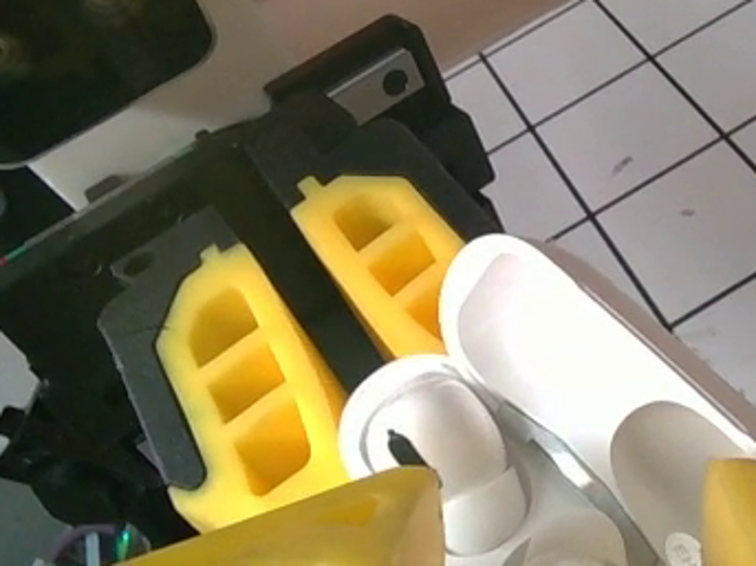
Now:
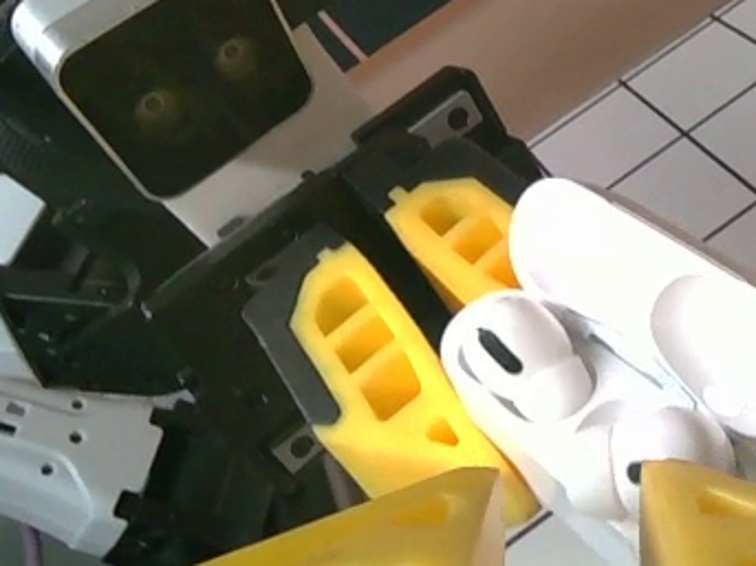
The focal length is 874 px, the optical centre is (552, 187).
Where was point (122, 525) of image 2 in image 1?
[4, 442]
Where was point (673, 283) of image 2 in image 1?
moved
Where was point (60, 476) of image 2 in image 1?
out of view
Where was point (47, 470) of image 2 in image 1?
out of view
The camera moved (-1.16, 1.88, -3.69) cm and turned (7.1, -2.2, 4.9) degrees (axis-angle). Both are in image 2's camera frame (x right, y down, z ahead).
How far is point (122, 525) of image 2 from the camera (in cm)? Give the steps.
Match in image 1: (4, 442)
Lens distortion: small
With the camera's turn undone = (4, 442) rotated by (-7.1, 2.2, -4.9) degrees = (53, 604)
Shift in y = 604 - 525 = 79 px
Pixels from centre = 604 - 187 = 417 px
Depth = (focal length * move down - pixels from centre * move ahead) / shift = (874 * 1.88 - 417 * (-3.69)) / 79 = (1643.12 - (-1538.73)) / 79 = 3181.85 / 79 = 40.3 cm
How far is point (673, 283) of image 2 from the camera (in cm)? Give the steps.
Match in image 1: it moved, so can't triangulate
Depth ≈ 12.4 cm
